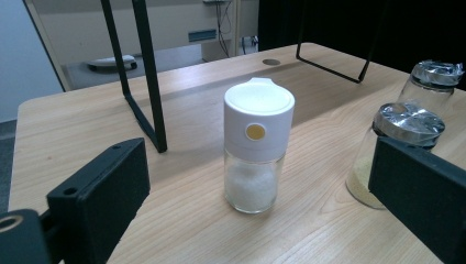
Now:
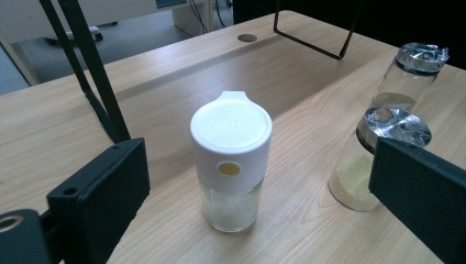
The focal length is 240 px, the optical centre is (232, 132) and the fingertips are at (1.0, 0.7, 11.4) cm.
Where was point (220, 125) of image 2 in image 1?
[250, 96]
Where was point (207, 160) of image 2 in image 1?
[236, 122]
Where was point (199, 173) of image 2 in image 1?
[227, 141]
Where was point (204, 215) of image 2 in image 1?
[225, 198]
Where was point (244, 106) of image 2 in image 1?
[270, 87]
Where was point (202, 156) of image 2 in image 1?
[233, 119]
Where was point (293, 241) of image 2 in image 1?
[310, 228]
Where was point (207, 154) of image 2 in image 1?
[237, 116]
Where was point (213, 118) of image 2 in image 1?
[245, 92]
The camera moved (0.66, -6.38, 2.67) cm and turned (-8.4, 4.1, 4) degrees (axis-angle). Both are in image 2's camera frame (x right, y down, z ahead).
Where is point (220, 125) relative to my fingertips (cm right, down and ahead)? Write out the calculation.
Same point in image 1: (250, 96)
Lens distortion: small
Without the rotation = (250, 96) rotated by (8.4, -4.1, -4) degrees = (229, 58)
Parallax in y = 58 − 125 = -67 px
Pixels from centre = 58 − 132 = -74 px
Depth = (focal length × move down − pixels from centre × move ahead) ÷ parallax = (240 × (-6.38) − (-74) × 2.67) ÷ (-67) = (-1531.2 − (-197.58)) ÷ (-67) = -1333.62 ÷ (-67) = 19.9 cm
Right of the camera = (x − centre x) × depth ÷ focal length = (220 − 232) × 19.9 ÷ 240 = -1.0 cm
Down from the camera = (y − centre y) × depth ÷ focal length = (125 − 132) × 19.9 ÷ 240 = -0.6 cm
Offset = (right, down, depth) − fingertips = (-1.0, -0.6, 19.9) − (1.0, 0.7, 11.4) = (-2.0, -1.3, 8.5) cm
Would closing now pinch that exact spot? no
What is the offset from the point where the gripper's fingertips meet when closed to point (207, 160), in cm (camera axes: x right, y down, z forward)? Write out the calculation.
Same point in image 1: (236, 122)
Lens distortion: small
Without the rotation = (236, 122) rotated by (8.4, -4.1, -4) degrees = (217, 87)
Parallax in y = 87 − 160 = -73 px
Pixels from centre = 87 − 132 = -45 px
Depth = (focal length × move down − pixels from centre × move ahead) ÷ parallax = (240 × (-6.38) − (-45) × 2.67) ÷ (-73) = (-1531.2 − (-120.15)) ÷ (-73) = -1411.05 ÷ (-73) = 19.3 cm
Right of the camera = (x − centre x) × depth ÷ focal length = (207 − 232) × 19.3 ÷ 240 = -2.0 cm
Down from the camera = (y − centre y) × depth ÷ focal length = (160 − 132) × 19.3 ÷ 240 = 2.3 cm
Offset = (right, down, depth) − fingertips = (-2.0, 2.3, 19.3) − (1.0, 0.7, 11.4) = (-3.0, 1.6, 7.9) cm
Would closing now pinch that exact spot? no
